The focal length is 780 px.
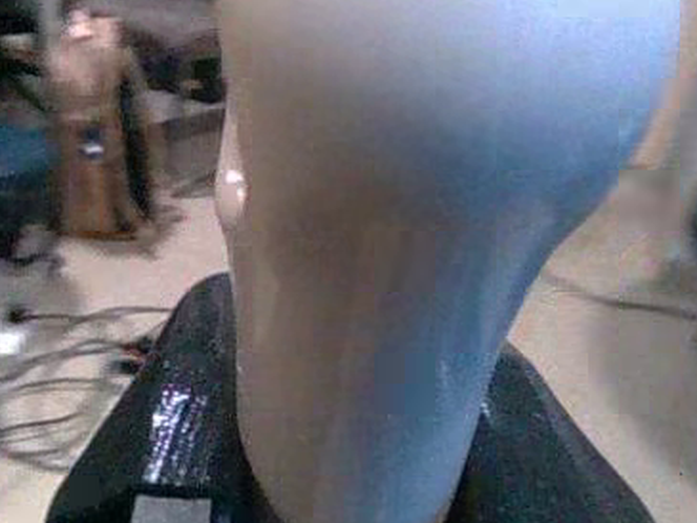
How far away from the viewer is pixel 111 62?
1354 mm

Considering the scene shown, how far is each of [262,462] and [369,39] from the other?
0.110 feet

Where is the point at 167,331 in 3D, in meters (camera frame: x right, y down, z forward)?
(-0.017, 0.007, 0.074)

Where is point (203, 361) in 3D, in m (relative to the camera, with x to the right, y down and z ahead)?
(-0.013, 0.009, 0.067)

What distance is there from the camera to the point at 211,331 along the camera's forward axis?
7.0 cm

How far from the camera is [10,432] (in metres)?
1.04

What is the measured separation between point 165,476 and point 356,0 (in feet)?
0.12

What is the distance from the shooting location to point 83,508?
5.8 cm

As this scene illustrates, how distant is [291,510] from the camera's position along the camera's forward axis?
0.06 meters

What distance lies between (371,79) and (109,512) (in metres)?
0.04

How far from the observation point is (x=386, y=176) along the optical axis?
56 millimetres

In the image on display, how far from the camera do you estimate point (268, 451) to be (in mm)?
61

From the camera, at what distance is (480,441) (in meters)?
0.06

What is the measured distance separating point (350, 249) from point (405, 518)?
22 mm

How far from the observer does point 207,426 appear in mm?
62

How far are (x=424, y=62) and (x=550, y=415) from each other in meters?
0.03

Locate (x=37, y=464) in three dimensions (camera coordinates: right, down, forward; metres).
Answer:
(-0.417, 0.274, 1.005)
